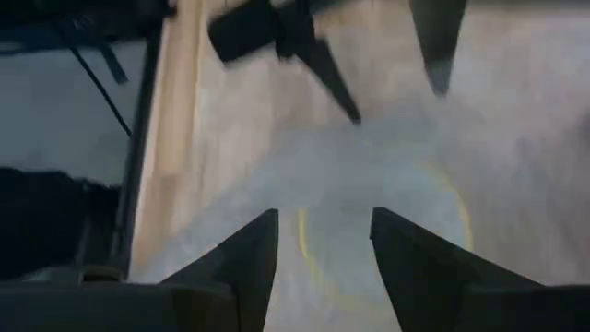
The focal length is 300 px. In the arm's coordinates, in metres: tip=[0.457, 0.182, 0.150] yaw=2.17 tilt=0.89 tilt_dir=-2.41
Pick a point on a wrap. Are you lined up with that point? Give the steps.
Wrap: pixel (323, 184)
Spot straight below the gripper: (338, 284)
Offset right in the picture ~ -0.009 m
Offset up in the picture ~ 0.091 m
Picture right, in the arm's axes = (cos(yaw), sin(yaw)) = (cos(2.17), sin(2.17)) = (-0.564, 0.826)
Picture up, in the arm's axes = (-sin(yaw), cos(yaw)) = (-0.826, -0.564)
Move = offset right * picture right + offset up * picture up = -0.009 * (-0.564, 0.826) + 0.091 * (-0.826, -0.564) = (-0.070, -0.059) m
Target = tip + move = (0.457, 0.182) + (-0.070, -0.059) = (0.387, 0.123) m
Length of the move = sqrt((-0.070)**2 + (-0.059)**2) = 0.092 m
Lined up (within 0.02 m)? 0.092 >= 0.02, so no
